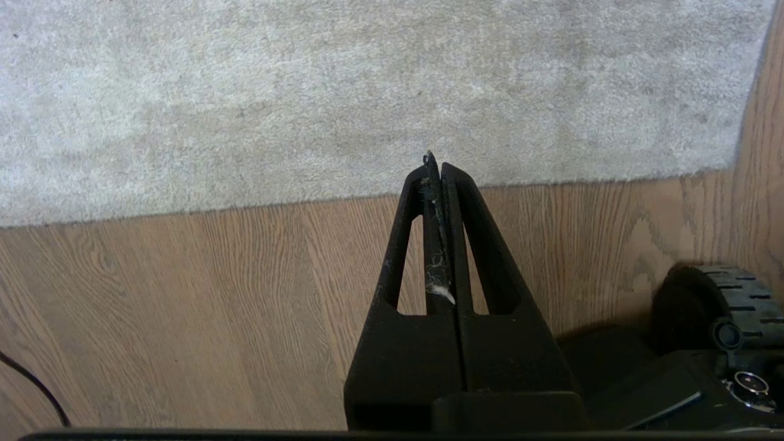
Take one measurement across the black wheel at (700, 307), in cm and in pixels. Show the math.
Real span ≈ 13.4 cm
Opposite edges: (652, 310), (778, 304)
Span in pixels = √((778 - 652)² + (310 - 304)²) = 126 px
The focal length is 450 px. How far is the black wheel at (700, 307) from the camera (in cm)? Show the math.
Distance = focal length × real span / span in pixels = 450 × 13.4 / 126 = 47.9 cm
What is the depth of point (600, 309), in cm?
57.1
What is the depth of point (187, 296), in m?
0.583
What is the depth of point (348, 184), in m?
0.500
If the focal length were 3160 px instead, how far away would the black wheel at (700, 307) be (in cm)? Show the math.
Distance = focal length × real span / span in pixels = 3160 × 13.4 / 126 = 336.1 cm
